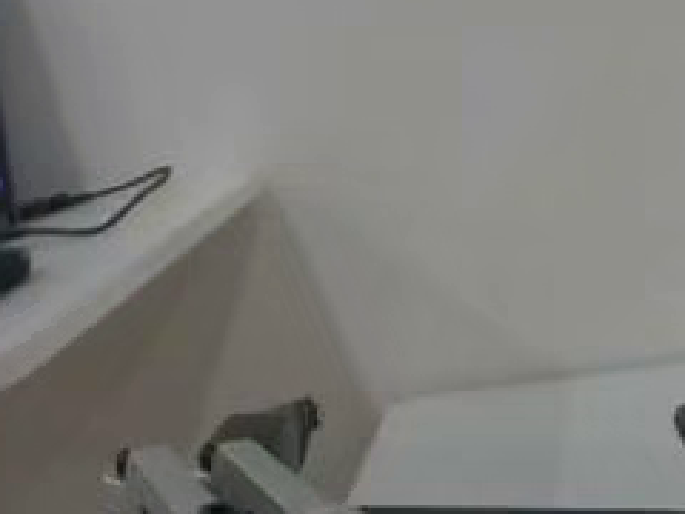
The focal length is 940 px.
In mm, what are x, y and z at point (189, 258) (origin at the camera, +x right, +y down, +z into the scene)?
(-123, 0, 802)

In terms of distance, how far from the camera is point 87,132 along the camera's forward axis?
796 mm

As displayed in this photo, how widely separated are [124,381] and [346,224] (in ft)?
0.840

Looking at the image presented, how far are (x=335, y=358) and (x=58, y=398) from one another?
0.264m

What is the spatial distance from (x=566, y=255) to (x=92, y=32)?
1.357 ft

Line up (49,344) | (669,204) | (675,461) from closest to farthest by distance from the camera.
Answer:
(49,344) → (675,461) → (669,204)

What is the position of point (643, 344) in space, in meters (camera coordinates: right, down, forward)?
(0.231, 0.067, 0.703)

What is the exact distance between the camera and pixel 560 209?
0.694 meters

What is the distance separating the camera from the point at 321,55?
716 mm

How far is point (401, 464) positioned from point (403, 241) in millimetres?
170

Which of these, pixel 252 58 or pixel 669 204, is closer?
pixel 669 204

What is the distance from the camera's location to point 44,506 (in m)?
0.922

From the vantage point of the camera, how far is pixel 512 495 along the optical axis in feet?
1.977

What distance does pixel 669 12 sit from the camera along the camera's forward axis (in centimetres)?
62.8

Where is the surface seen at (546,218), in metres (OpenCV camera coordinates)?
(0.155, -0.029, 0.699)

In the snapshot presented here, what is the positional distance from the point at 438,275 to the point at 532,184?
0.106 metres

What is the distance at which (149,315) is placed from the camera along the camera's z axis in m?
0.830

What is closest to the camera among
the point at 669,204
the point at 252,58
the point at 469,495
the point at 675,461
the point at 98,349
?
the point at 675,461

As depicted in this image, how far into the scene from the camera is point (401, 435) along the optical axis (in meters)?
0.719

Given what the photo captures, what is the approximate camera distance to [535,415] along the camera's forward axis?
683 millimetres

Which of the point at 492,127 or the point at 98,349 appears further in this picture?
the point at 98,349

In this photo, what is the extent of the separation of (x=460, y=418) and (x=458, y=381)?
53 millimetres

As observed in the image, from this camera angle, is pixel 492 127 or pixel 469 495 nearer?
pixel 469 495
